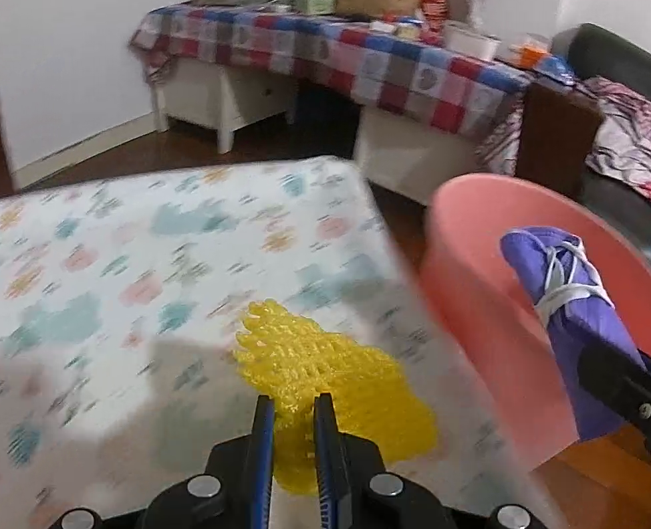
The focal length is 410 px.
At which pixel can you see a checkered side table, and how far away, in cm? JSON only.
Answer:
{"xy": [333, 45], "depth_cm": 100.0}

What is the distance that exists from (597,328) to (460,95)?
922 mm

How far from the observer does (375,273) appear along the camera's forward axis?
26.4 cm

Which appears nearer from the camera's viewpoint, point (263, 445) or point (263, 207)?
point (263, 445)

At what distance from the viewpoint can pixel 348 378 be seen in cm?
14.0

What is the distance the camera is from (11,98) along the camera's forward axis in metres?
0.960

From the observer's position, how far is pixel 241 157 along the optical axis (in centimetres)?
143.4

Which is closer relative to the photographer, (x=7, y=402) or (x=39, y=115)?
(x=7, y=402)

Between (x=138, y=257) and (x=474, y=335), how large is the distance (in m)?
0.216

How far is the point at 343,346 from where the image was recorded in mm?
148

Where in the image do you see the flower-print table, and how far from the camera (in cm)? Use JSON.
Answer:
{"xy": [31, 320], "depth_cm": 19.8}

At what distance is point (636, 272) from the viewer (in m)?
0.292

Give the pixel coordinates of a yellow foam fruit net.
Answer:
(333, 379)

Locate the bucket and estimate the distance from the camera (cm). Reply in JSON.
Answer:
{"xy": [472, 279], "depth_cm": 21.6}

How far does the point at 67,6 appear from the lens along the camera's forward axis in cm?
95.4

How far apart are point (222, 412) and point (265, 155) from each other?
1379mm

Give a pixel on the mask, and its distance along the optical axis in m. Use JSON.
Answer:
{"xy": [560, 305], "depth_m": 0.149}

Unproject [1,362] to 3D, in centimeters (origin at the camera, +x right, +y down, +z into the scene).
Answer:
(-17.9, 5.0, 17.2)

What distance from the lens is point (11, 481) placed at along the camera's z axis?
12.6 centimetres

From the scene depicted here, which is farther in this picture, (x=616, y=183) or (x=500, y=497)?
(x=616, y=183)

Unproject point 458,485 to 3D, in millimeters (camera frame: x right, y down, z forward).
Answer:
(63, 99, 162)

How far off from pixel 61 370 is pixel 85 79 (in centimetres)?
141.9
